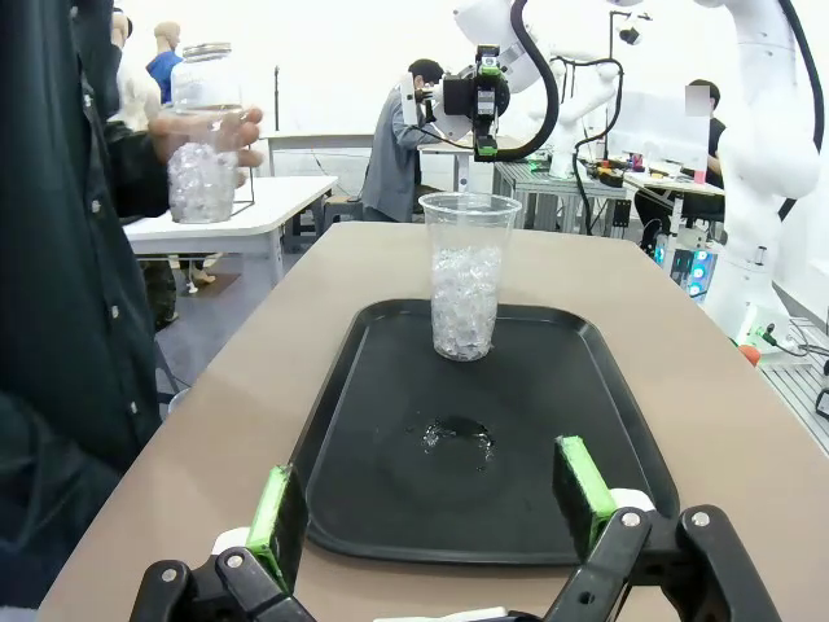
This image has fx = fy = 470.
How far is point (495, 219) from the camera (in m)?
0.376
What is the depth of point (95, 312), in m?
0.331
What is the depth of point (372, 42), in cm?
309.9
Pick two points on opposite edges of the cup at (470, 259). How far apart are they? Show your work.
True size ≈ 16.1 cm
Opposite edges: (470, 193), (470, 360)
Apparent size = 360 - 193 = 167 px
